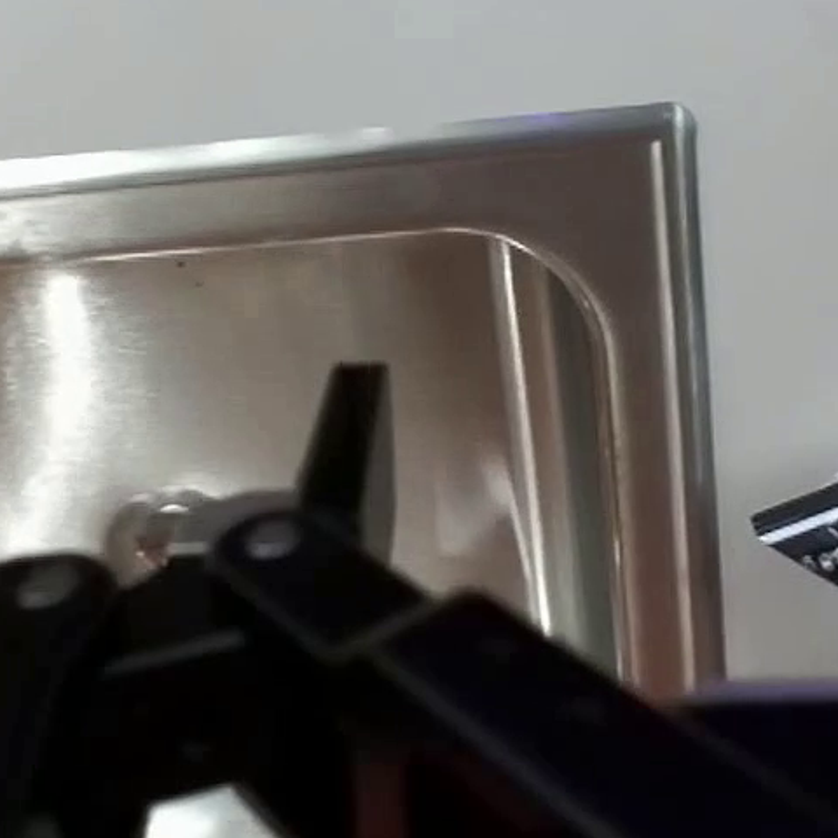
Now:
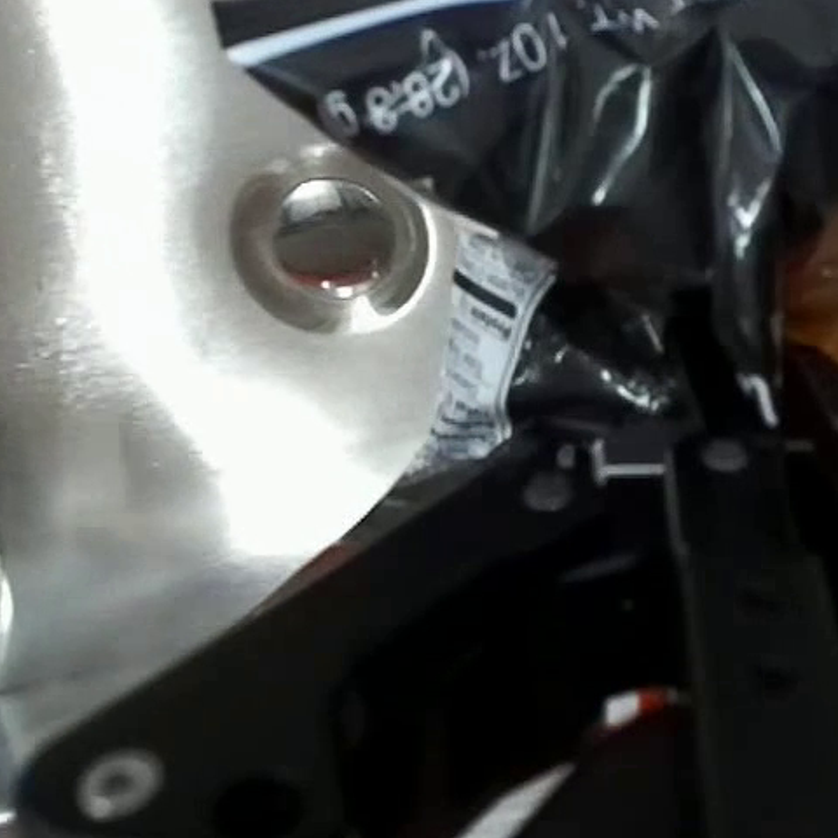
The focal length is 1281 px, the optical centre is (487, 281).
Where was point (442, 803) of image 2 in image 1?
on the gripper
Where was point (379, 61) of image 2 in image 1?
moved
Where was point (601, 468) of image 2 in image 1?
on the gripper
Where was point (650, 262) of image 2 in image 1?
moved
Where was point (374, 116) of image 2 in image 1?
moved
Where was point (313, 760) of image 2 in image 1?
on the gripper
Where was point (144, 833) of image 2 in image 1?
on the gripper
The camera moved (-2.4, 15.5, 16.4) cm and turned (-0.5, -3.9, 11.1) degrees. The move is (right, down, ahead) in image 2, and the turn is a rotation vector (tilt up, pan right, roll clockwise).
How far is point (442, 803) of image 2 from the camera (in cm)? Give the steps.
Same point in image 1: it moves with the camera, so can't triangulate
Estimated depth ~ 11.0 cm
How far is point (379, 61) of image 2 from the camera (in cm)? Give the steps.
Same point in image 1: it moved, so can't triangulate
Estimated depth ~ 13.2 cm
